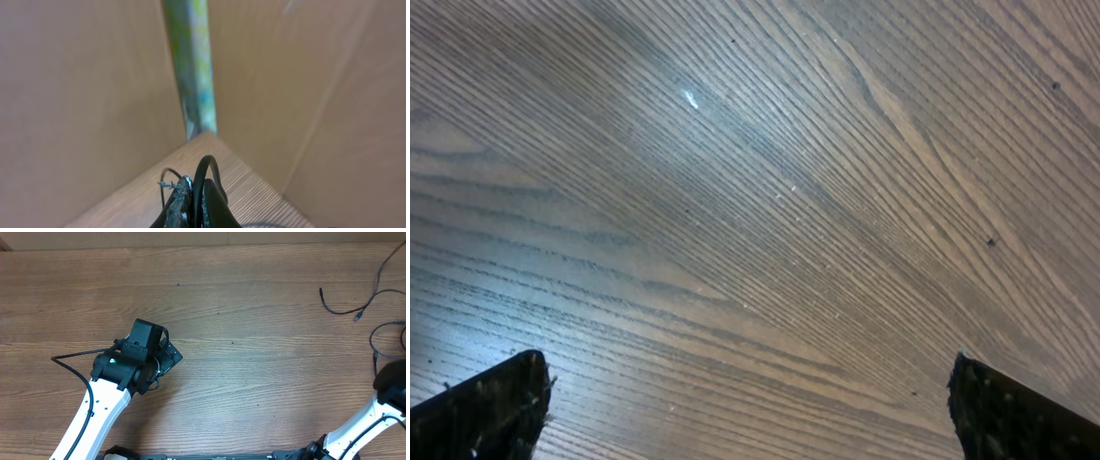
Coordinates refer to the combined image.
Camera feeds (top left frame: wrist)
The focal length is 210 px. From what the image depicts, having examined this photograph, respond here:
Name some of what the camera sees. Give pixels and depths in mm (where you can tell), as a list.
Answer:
- black cable (200,173)
- greenish post (193,69): 439 mm

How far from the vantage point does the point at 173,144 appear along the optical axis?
0.527m

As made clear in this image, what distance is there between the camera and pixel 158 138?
476 mm

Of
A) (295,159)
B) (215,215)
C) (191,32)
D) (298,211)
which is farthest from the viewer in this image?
(298,211)

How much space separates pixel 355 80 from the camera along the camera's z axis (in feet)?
0.652

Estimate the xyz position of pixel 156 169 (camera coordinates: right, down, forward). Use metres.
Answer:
(-0.112, 0.140, 0.511)

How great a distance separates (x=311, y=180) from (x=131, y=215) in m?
0.364

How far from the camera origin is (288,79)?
26.6 cm

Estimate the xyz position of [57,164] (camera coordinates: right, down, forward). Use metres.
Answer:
(-0.242, 0.088, 0.343)

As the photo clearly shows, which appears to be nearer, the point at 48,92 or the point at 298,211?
the point at 48,92

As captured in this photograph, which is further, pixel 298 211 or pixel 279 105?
pixel 298 211

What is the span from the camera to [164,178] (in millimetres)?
492

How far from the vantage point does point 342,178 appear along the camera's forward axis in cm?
27.5

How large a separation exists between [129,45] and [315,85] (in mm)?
262

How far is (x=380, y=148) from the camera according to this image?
21.3 cm

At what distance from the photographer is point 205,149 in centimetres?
53.6

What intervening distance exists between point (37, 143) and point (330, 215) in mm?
475

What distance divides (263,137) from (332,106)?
16.0 cm
